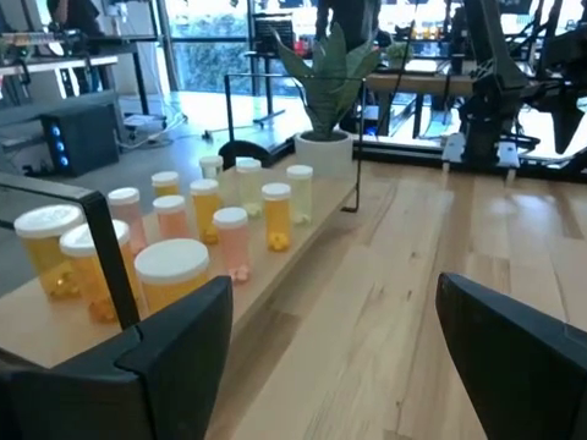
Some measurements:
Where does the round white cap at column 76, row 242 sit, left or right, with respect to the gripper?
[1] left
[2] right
[1]
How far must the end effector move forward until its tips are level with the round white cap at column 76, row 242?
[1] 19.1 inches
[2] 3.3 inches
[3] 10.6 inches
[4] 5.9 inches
[4]
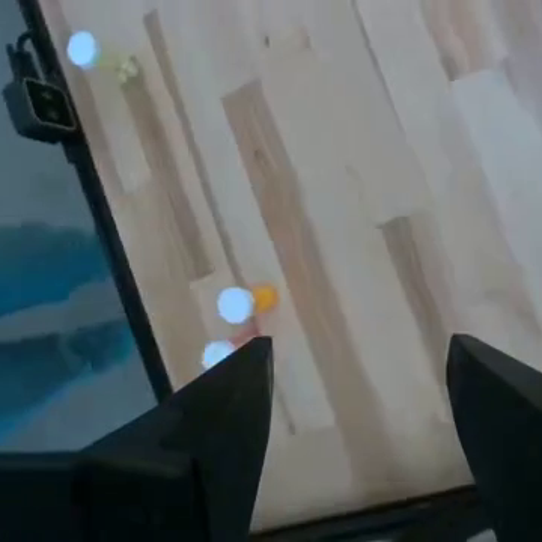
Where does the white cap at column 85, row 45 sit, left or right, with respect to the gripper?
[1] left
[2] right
[1]
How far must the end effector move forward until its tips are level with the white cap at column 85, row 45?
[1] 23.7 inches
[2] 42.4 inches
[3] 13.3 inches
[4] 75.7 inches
[3]
